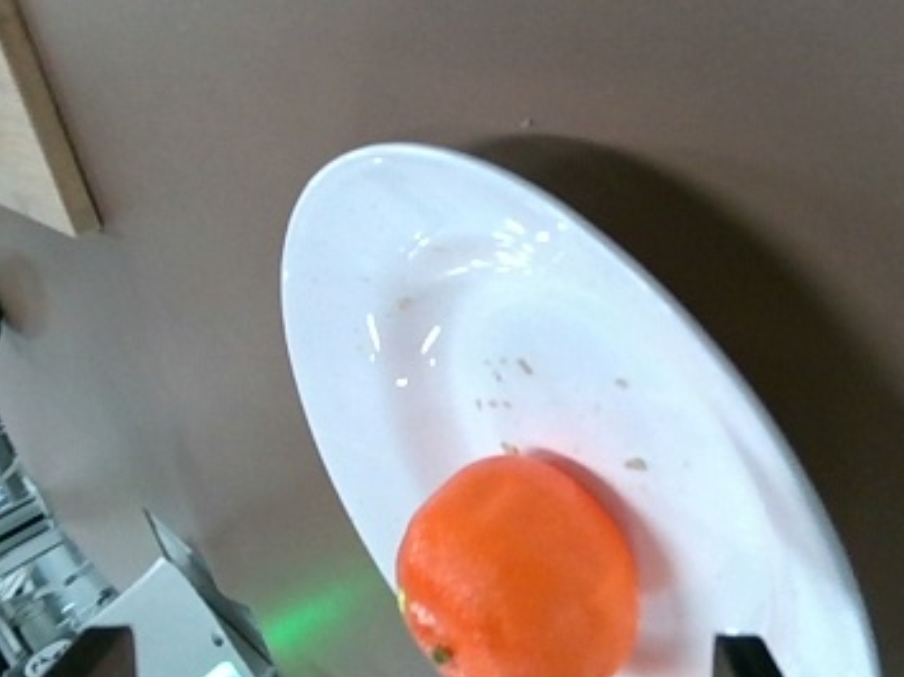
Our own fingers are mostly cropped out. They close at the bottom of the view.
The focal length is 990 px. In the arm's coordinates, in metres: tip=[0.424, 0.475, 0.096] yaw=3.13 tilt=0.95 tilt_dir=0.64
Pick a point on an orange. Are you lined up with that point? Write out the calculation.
Orange: at (518, 579)
Going straight down, the gripper lands at: (785, 382)
Error right in the image ≈ -0.040 m
Error up in the image ≈ -0.067 m
Image right, in the arm's axes = (cos(yaw), sin(yaw)) = (cos(3.13), sin(3.13)) = (-1.000, 0.012)
Image up, in the arm's axes = (-sin(yaw), cos(yaw)) = (-0.012, -1.000)
Move = error right × image right + error up × image up = -0.040 × (-1.000, 0.012) + (-0.067) × (-0.012, -1.000) = (0.041, 0.067) m
New position = tip + move = (0.424, 0.475) + (0.041, 0.067) = (0.465, 0.542) m
Distance to move = √(0.041² + 0.067²) = 0.079 m
Lined up (within 0.02 m)? 0.079 ≥ 0.02, so no
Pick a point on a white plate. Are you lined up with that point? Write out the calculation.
White plate: at (467, 319)
Going straight down, the gripper lands at: (785, 382)
Error right in the image ≈ -0.099 m
Error up in the image ≈ -0.032 m, ignoring height (the point only appears above the landing spot because of the viewpoint)
Image right, in the arm's axes = (cos(yaw), sin(yaw)) = (cos(3.13), sin(3.13)) = (-1.000, 0.012)
Image up, in the arm's axes = (-sin(yaw), cos(yaw)) = (-0.012, -1.000)
Move = error right × image right + error up × image up = -0.099 × (-1.000, 0.012) + (-0.032) × (-0.012, -1.000) = (0.099, 0.031) m
New position = tip + move = (0.424, 0.475) + (0.099, 0.031) = (0.523, 0.506) m
Distance to move = √(0.099² + 0.031²) = 0.104 m
Lined up (within 0.02 m)? 0.104 ≥ 0.02, so no
